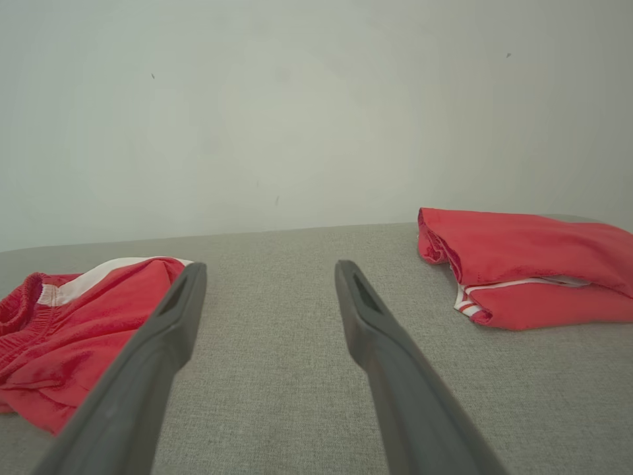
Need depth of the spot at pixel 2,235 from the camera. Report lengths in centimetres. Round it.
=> 68 centimetres
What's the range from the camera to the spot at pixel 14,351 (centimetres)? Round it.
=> 20 centimetres
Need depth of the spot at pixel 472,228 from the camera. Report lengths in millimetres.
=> 352 millimetres
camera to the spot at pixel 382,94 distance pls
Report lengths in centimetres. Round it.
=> 55 centimetres
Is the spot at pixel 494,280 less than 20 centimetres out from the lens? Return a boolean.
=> False
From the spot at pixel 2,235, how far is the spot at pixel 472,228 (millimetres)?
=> 966 millimetres
